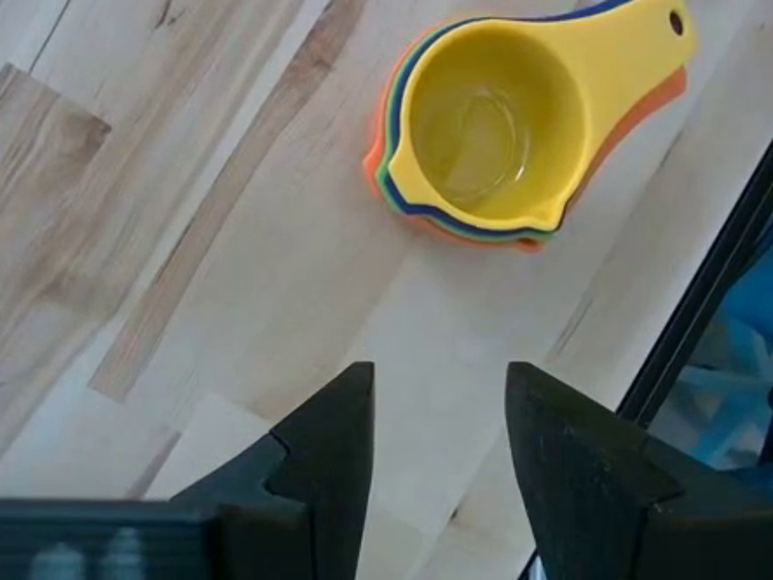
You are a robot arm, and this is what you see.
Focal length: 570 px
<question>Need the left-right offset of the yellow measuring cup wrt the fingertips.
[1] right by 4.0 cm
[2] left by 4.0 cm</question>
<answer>1</answer>
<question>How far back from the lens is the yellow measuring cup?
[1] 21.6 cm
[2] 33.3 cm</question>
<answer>1</answer>
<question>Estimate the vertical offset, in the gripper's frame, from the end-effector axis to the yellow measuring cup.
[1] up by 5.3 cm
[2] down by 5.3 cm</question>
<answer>1</answer>
